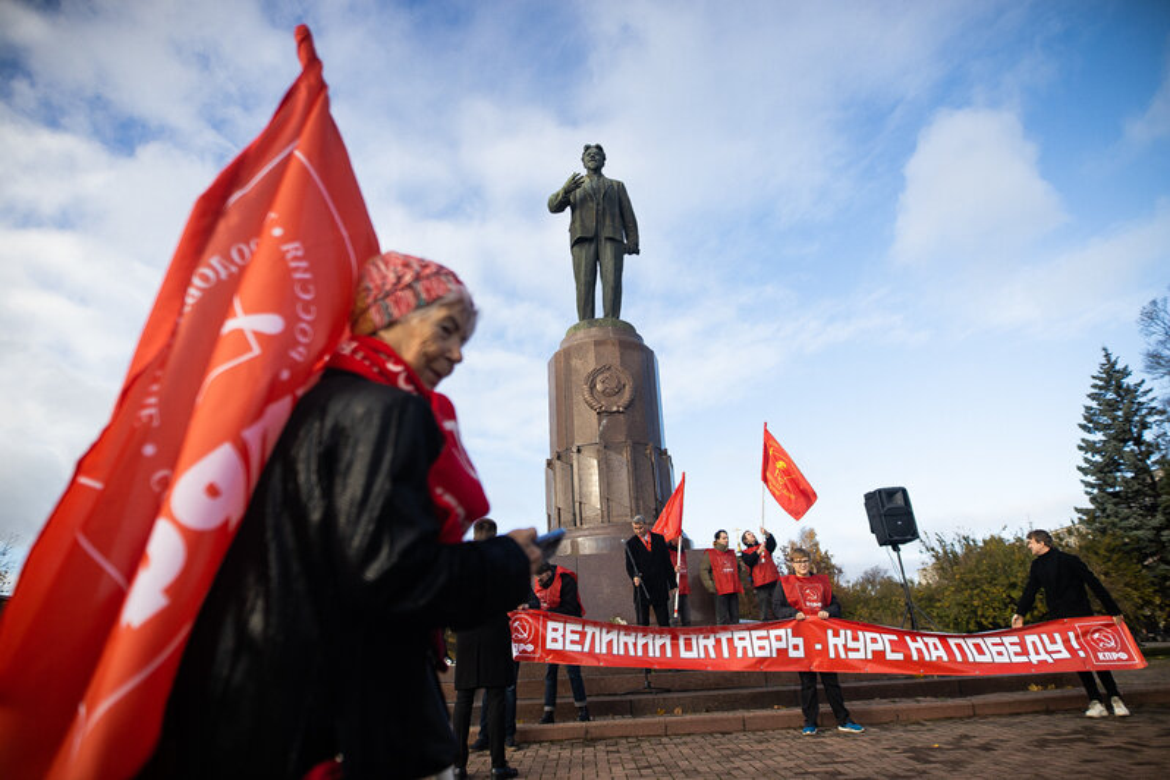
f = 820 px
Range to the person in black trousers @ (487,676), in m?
4.560
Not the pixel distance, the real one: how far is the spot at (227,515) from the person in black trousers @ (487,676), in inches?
126.0
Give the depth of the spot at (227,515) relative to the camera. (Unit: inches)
65.3
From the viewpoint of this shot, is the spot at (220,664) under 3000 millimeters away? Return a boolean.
true
